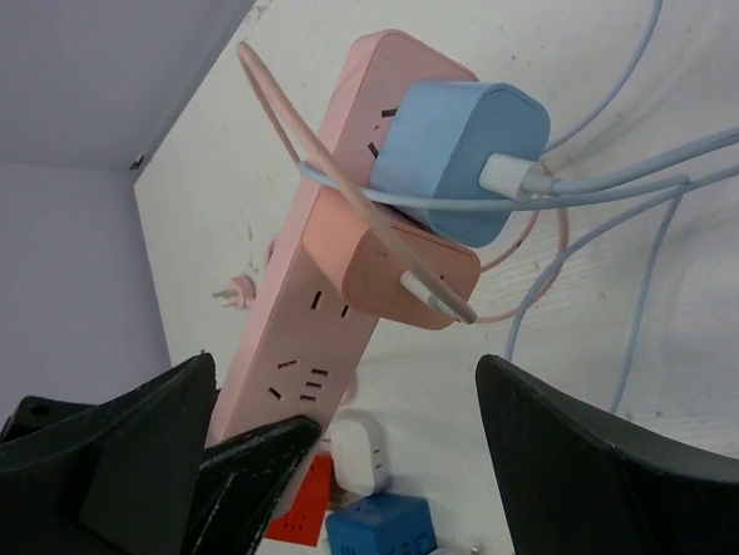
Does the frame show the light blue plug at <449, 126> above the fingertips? Yes.
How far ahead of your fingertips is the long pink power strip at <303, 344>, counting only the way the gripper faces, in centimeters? 2.7 cm ahead.
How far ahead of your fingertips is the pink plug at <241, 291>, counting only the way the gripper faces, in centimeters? 27.3 cm ahead.
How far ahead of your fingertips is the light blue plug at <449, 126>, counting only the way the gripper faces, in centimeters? 4.0 cm ahead.
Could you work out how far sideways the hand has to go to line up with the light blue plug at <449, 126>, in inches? I'd say 1.1 in to the right.
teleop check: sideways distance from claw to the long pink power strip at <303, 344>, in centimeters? Around 1.6 cm to the left.
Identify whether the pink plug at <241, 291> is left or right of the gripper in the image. Left for the pink plug at <241, 291>.
